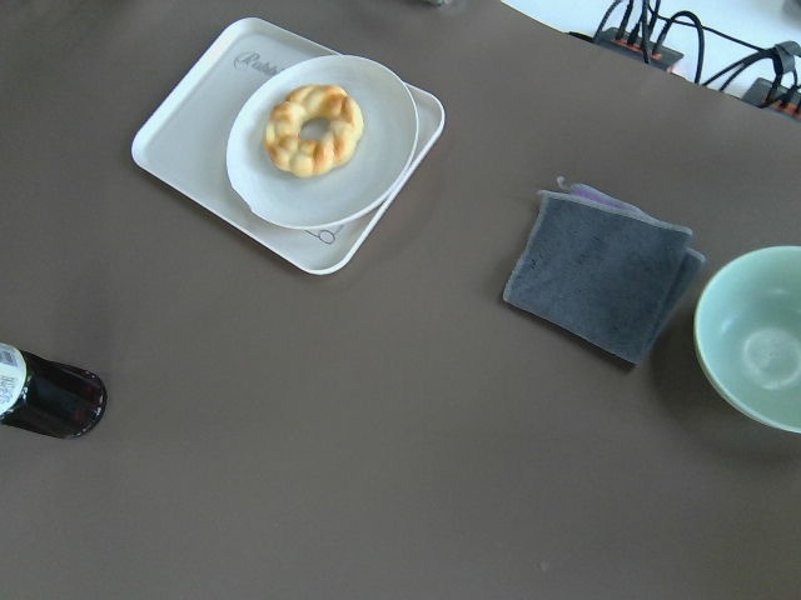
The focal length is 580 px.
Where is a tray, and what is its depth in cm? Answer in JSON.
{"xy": [179, 144], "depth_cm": 64.7}
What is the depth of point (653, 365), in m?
0.462
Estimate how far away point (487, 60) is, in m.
0.598
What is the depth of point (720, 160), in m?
0.510
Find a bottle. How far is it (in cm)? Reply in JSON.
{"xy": [51, 399], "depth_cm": 49.1}
